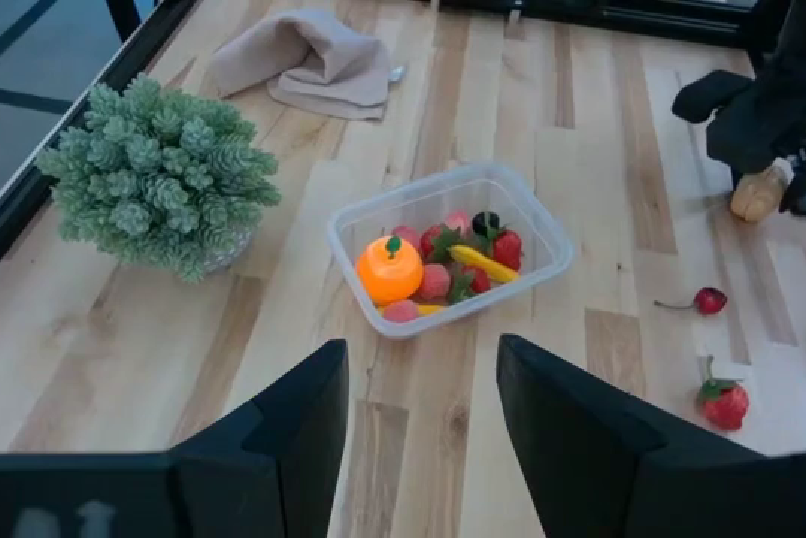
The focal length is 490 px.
The up/down move of the end effector in its own frame that lines it up with the red toy strawberry near 724,401 is 14.5cm down.
To line the gripper up with the red toy strawberry near 724,401, it needs to move 23.7cm to the right.
